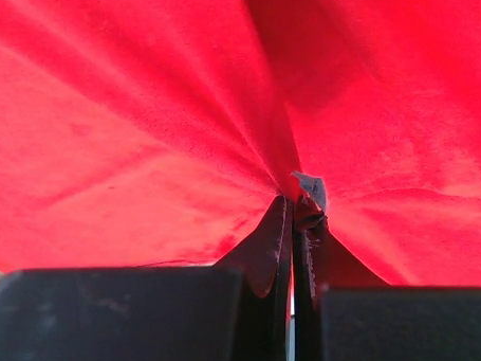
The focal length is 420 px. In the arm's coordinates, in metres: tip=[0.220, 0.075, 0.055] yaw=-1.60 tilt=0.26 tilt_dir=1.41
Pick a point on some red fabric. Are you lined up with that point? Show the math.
Red fabric: pixel (171, 53)
Going straight down, the gripper lands at: (322, 120)
Error right in the picture ~ -0.060 m
Error up in the picture ~ 0.027 m
Picture right, in the arm's axes = (cos(yaw), sin(yaw)) = (cos(-1.60), sin(-1.60)) = (-0.029, -1.000)
Picture up, in the arm's axes = (-sin(yaw), cos(yaw)) = (1.000, -0.029)
Move = error right * picture right + error up * picture up = -0.060 * (-0.029, -1.000) + 0.027 * (1.000, -0.029) = (0.029, 0.059) m
Target = tip + move = (0.220, 0.075) + (0.029, 0.059) = (0.249, 0.134) m
Distance to move = sqrt(0.029**2 + 0.059**2) = 0.066 m
Lined up (within 0.02 m)? 0.066 >= 0.02, so no
